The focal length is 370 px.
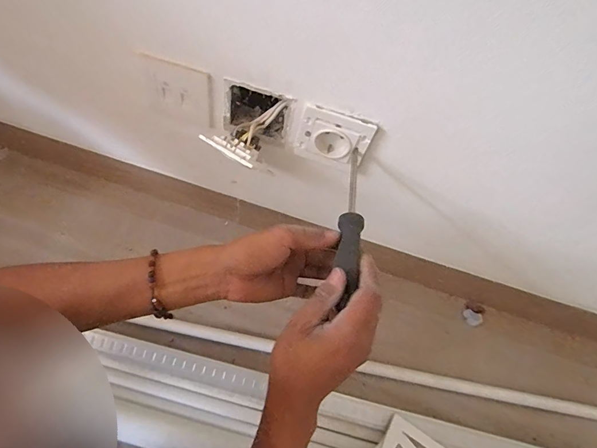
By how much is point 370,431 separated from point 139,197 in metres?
0.567

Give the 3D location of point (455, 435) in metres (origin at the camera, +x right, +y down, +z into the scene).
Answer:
(0.234, 0.318, 0.581)

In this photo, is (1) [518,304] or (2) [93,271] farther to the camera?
(1) [518,304]

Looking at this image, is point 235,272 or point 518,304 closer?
point 235,272

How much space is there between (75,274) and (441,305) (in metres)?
0.614

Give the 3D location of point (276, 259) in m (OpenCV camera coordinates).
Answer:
(-0.022, 0.035, 0.354)

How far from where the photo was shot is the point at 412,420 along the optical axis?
0.581 metres

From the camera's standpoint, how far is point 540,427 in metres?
0.634

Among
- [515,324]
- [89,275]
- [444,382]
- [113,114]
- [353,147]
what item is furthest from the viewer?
[515,324]

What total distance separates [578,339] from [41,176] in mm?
1069

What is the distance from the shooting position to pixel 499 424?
2.028ft

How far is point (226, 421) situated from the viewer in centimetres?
55.0

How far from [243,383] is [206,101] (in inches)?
16.09

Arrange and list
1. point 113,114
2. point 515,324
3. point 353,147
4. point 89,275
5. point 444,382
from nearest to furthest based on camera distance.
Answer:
point 89,275 → point 353,147 → point 113,114 → point 444,382 → point 515,324

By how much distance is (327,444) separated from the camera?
560 mm

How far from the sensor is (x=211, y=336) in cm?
61.2

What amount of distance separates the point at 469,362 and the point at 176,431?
0.492 meters

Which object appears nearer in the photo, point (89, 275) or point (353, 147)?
point (89, 275)

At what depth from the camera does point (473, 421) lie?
614 millimetres

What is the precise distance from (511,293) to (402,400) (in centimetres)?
27.3

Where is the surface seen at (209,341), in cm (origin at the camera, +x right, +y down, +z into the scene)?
(-15.0, 19.7, 60.8)

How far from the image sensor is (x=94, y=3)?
428 millimetres

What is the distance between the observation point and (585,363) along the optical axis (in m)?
0.703
